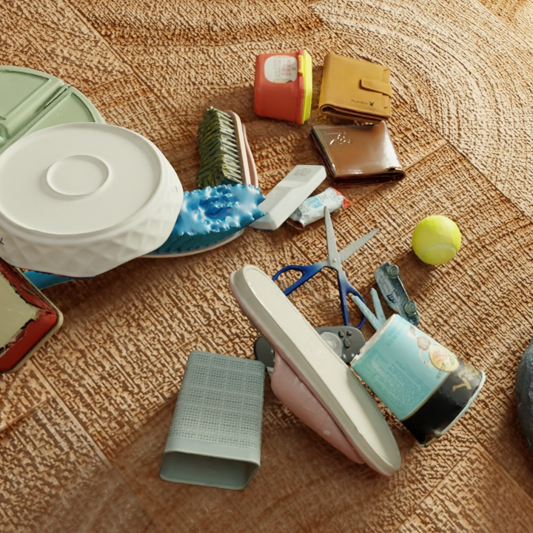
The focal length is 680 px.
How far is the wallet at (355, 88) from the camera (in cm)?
101.5
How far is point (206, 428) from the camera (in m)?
0.637
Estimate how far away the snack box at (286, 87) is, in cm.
95.5
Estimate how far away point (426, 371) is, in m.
0.696
